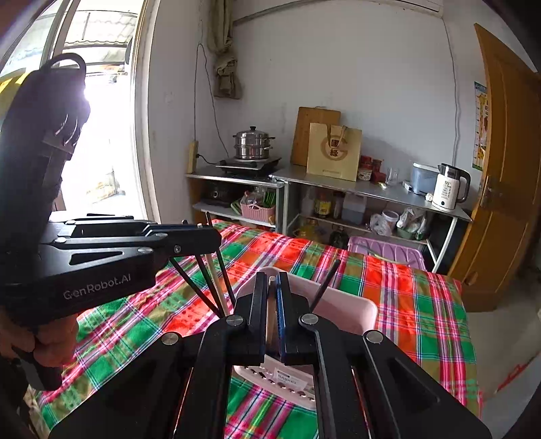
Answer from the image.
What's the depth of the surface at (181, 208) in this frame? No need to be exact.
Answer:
1.4 meters.
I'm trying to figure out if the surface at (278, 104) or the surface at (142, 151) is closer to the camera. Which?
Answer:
The surface at (142, 151).
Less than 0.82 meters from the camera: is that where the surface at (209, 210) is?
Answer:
No.
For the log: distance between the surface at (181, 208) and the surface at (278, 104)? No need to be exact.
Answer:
1.1 meters.
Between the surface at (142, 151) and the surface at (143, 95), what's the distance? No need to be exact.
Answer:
0.4 meters.
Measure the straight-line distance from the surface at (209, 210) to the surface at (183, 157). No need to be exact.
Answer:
0.4 meters.
